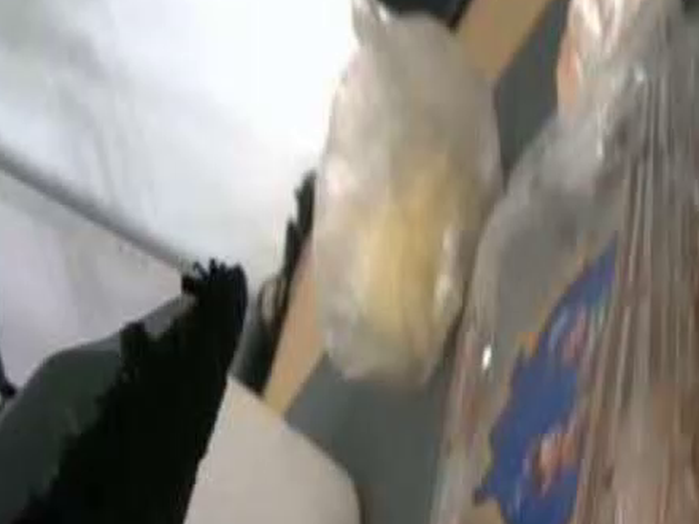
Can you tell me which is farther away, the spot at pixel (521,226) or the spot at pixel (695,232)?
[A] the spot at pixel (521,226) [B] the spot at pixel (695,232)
A
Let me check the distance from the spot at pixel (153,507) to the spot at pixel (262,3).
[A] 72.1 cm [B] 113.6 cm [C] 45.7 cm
A
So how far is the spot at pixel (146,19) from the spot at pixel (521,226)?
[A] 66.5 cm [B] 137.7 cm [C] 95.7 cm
A
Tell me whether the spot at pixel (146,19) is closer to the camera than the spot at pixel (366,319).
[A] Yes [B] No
B
